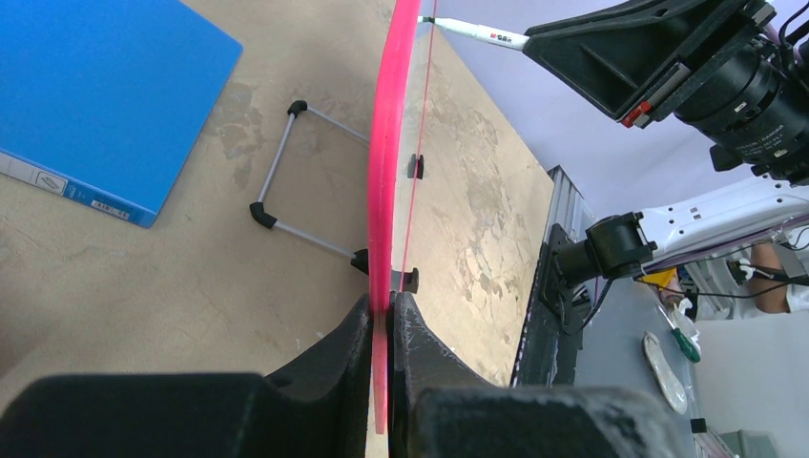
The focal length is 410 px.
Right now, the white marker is 8 in from the gripper tips.
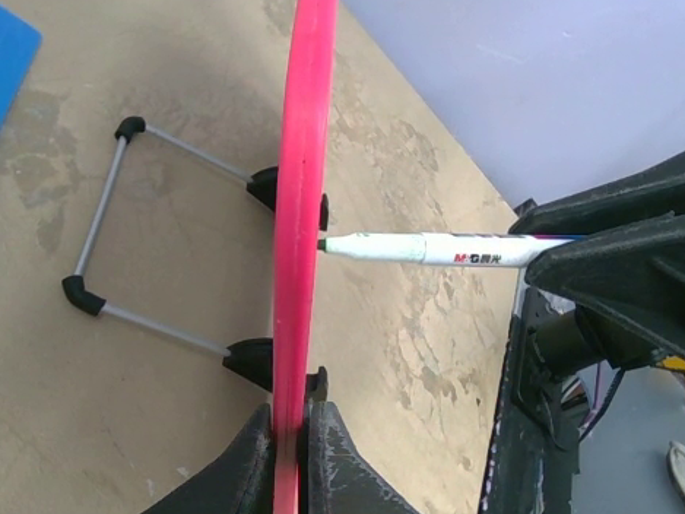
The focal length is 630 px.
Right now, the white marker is 3 in from the gripper tips.
